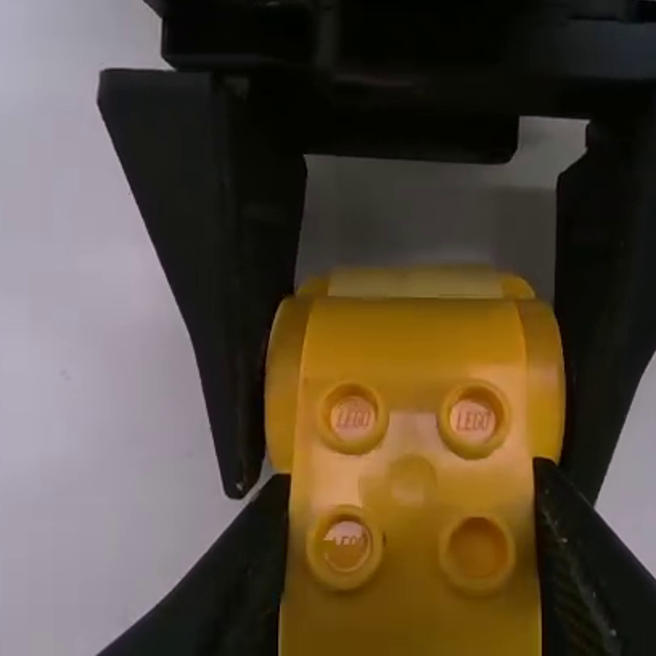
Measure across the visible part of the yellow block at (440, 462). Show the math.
Real span ~ 3.8 cm
Endpoints: (274, 462), (531, 462)
Span in the image = 531 - 274 = 257 px
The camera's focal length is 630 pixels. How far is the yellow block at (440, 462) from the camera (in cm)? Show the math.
Distance = focal length * real span / span in the image = 630 * 3.8 / 257 = 9.3 cm
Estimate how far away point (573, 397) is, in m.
0.106
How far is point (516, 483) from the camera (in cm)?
8.2
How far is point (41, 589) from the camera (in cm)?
12.7
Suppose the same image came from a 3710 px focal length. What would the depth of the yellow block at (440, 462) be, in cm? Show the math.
Distance = focal length * real span / span in the image = 3710 * 3.8 / 257 = 54.9 cm
